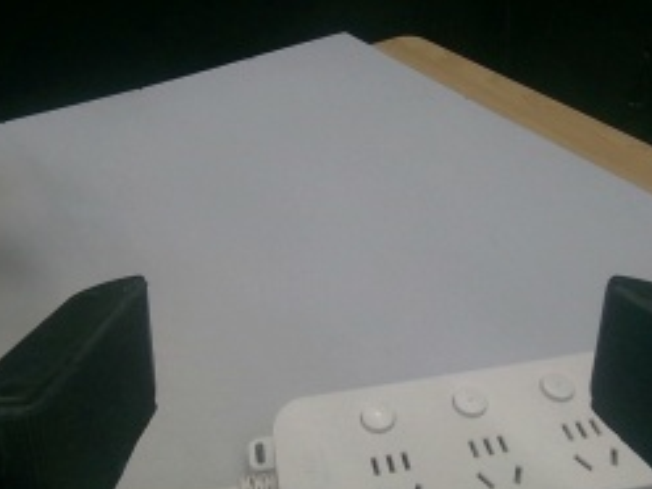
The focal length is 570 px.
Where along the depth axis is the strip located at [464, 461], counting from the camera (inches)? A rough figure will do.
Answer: Maybe 9 inches.
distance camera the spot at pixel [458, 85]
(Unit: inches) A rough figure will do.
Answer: Its depth is about 23 inches.
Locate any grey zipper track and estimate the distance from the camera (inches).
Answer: No grey zipper track in view, so I can't say.
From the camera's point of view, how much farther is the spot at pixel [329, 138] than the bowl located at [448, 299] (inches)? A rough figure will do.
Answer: I don't see any bowl in this image.
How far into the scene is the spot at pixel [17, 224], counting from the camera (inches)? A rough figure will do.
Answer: About 16 inches from the camera.
